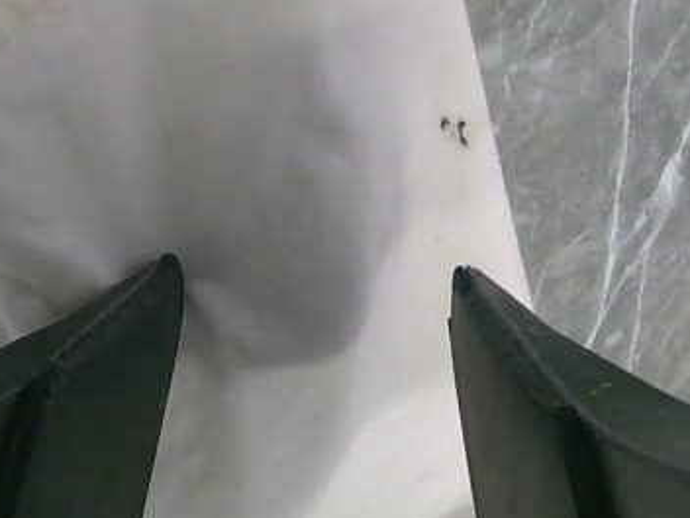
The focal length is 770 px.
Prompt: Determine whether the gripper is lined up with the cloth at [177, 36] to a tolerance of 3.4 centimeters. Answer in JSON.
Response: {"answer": false}

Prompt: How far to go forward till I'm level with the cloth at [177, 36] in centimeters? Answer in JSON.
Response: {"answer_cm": 2.7}

